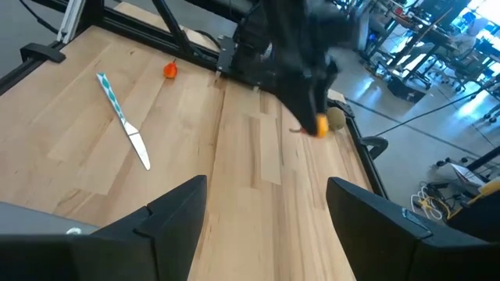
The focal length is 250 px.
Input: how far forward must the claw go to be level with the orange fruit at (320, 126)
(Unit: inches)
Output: The orange fruit at (320, 126) is 8.7 inches ahead.
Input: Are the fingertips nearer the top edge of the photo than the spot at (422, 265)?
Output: Yes.
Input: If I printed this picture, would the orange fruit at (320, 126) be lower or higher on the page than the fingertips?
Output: The orange fruit at (320, 126) is higher in the picture.
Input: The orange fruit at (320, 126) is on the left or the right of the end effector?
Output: Going by the photo, right.
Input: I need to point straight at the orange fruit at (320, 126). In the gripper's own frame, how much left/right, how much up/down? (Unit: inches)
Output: You'd move 3.3 inches to the right and 1.6 inches down.
